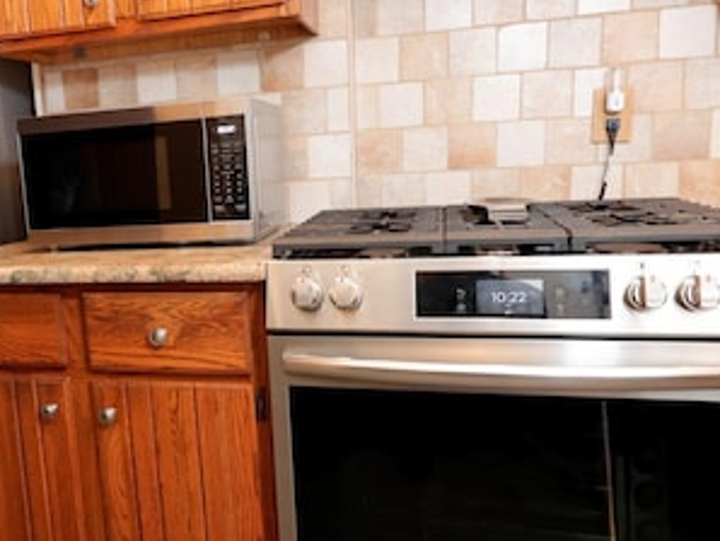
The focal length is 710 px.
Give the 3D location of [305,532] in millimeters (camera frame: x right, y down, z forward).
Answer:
(-111, 489, 1333)

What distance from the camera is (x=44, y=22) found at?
61.7 inches

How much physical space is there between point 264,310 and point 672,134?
1.10 m

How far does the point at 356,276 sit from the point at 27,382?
74 centimetres

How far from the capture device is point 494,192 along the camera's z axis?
1.88 m

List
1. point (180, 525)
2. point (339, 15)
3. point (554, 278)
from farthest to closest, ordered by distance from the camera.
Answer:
point (339, 15) > point (180, 525) > point (554, 278)

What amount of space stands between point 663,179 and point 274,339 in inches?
42.4

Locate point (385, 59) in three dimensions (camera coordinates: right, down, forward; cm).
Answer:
(5, -54, 185)

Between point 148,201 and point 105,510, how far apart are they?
674mm

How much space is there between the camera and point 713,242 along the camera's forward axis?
3.88ft

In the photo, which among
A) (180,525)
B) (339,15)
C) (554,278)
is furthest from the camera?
(339,15)

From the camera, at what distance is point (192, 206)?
1523 mm

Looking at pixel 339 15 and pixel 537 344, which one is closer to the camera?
pixel 537 344

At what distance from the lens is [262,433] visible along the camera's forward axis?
1.34 meters

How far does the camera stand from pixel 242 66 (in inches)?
73.8

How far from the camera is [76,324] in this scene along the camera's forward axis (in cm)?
135

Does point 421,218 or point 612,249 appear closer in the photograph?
point 612,249

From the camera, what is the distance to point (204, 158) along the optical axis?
4.94 feet

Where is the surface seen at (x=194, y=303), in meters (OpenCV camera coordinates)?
(-0.32, 0.06, 1.30)

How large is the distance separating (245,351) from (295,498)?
0.94 feet

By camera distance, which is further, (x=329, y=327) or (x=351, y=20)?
(x=351, y=20)

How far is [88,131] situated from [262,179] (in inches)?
16.3

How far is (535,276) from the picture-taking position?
118 centimetres
